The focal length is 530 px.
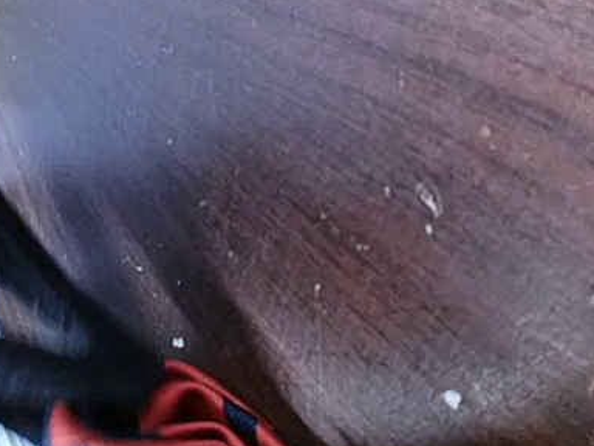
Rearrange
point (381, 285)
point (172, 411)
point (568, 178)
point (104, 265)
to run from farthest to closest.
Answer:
point (104, 265)
point (172, 411)
point (381, 285)
point (568, 178)

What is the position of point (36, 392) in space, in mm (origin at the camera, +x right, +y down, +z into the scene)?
(-46, 31, 82)

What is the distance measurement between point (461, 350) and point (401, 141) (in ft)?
0.10

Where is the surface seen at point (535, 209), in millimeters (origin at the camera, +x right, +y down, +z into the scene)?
(29, -1, 59)

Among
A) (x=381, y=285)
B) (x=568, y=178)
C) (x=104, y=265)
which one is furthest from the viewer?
(x=104, y=265)

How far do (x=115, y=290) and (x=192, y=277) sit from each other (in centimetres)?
4.3

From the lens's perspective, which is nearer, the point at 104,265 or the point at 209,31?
the point at 209,31

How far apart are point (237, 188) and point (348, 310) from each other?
3.3cm

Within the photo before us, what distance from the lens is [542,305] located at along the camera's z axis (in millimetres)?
59

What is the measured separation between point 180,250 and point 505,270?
76mm

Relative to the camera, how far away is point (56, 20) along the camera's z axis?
17.1 centimetres

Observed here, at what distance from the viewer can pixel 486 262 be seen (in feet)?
0.21

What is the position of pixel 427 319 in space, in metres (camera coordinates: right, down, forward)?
(0.019, 0.014, 0.072)

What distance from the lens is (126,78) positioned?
131mm

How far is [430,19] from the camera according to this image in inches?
2.63

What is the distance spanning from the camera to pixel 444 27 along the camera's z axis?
2.58 inches

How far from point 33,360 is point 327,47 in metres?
0.07

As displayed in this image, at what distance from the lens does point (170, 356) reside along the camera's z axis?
0.12 meters

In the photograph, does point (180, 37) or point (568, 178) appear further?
point (180, 37)

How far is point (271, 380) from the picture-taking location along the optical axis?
9.8cm

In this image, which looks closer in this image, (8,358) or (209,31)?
(8,358)

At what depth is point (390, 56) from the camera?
0.238ft

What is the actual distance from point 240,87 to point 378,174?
0.04m
